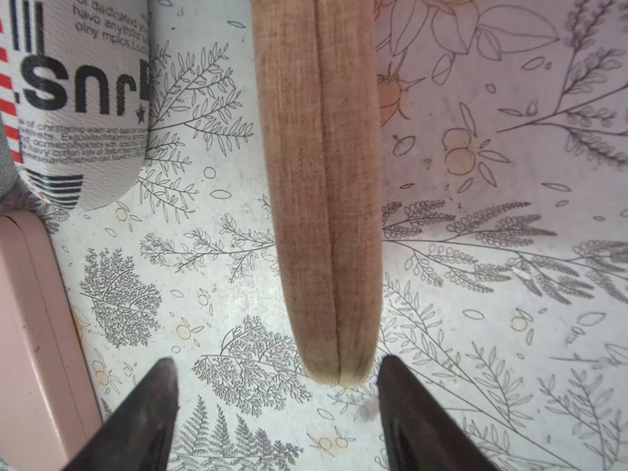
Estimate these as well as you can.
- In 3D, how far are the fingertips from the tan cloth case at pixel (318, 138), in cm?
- 6.7 centimeters
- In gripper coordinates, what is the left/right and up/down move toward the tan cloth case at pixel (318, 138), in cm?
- 1.0 centimeters right, 6.4 centimeters up
